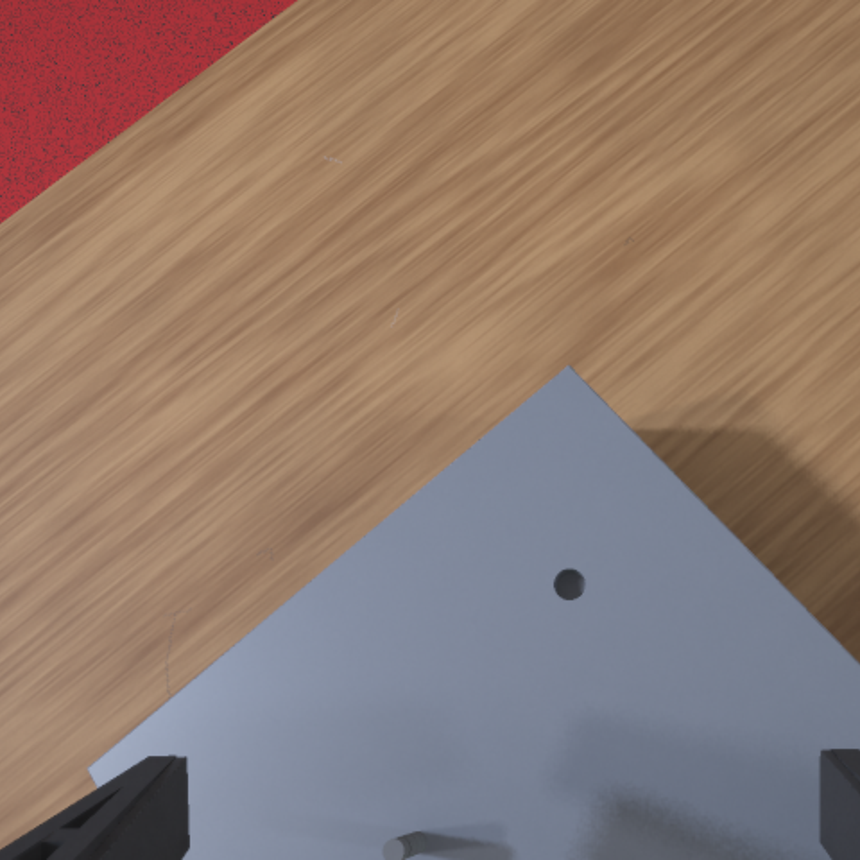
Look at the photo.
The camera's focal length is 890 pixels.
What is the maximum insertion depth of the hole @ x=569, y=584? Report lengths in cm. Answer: 0.6 centimetres.
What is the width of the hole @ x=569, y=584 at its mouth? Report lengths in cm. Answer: 0.7 centimetres.
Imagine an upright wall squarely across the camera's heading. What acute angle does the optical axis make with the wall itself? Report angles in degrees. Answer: 25 degrees.
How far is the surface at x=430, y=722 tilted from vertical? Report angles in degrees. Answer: 90 degrees.
